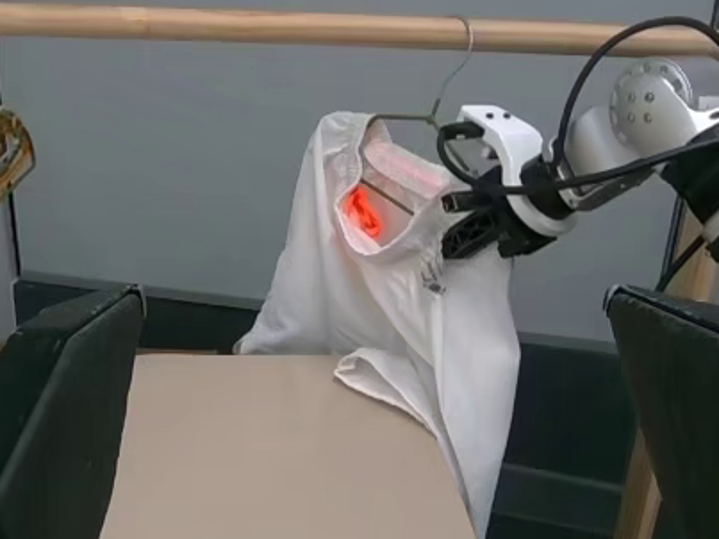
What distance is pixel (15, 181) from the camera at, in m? That's 0.714 m.
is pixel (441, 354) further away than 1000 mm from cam No
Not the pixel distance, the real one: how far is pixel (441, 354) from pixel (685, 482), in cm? Around 51.1 cm.
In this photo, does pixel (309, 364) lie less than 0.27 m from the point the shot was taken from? No
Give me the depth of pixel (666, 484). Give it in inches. The depth is 3.7 in.
